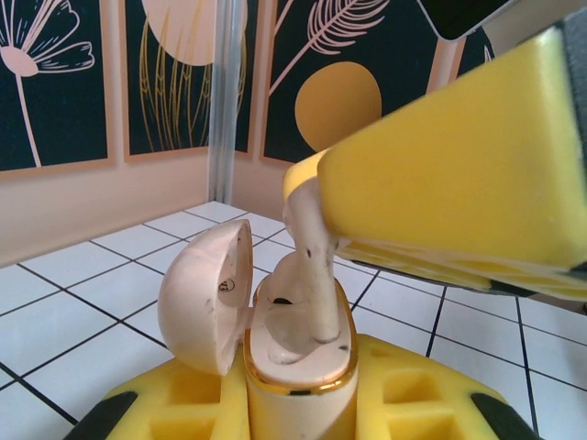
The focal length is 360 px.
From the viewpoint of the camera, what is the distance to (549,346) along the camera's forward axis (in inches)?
17.32

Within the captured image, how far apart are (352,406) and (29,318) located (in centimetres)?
42.8

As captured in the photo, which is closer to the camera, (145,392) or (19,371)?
(145,392)

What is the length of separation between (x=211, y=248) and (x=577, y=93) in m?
0.063

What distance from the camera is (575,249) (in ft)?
0.157

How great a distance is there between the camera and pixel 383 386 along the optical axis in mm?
67

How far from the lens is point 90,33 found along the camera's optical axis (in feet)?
1.698

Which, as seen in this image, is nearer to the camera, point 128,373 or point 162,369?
point 162,369

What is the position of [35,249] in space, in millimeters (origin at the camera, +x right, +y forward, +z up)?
(-376, 526, -41)

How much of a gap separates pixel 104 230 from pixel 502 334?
62.6cm

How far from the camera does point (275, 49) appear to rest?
0.721 meters

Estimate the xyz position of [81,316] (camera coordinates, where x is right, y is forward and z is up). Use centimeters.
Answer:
(-22.7, 38.9, -10.2)

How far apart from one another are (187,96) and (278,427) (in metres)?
0.739

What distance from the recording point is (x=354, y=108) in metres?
0.680

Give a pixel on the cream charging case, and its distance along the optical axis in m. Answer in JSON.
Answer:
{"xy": [303, 353], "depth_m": 0.067}

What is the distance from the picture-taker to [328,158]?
6.3 cm

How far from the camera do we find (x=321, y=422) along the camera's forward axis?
6.2cm

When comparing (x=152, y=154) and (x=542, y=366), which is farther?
(x=152, y=154)
